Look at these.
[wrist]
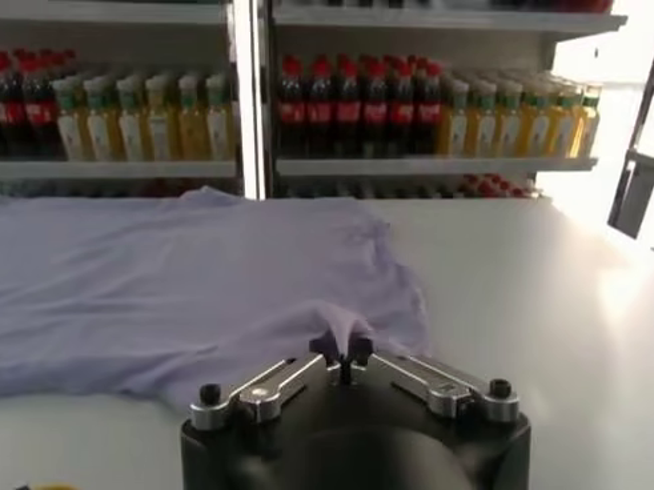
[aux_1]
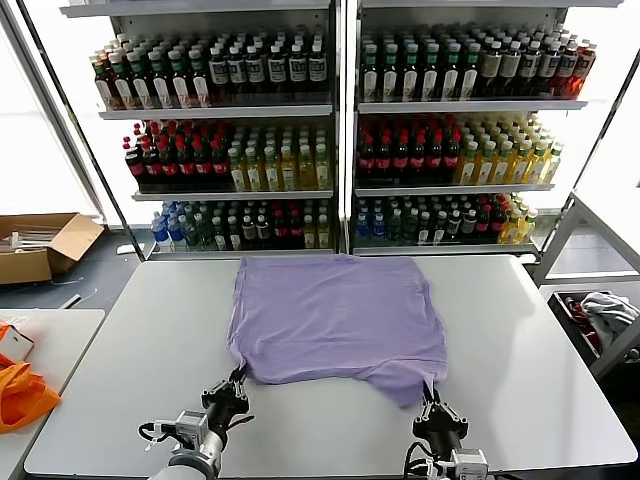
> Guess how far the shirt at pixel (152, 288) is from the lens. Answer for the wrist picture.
40.7 cm
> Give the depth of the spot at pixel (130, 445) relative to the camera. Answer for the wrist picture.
25.0 cm
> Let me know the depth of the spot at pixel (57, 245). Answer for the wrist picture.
48.2 cm
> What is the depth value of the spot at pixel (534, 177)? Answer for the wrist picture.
155.3 cm
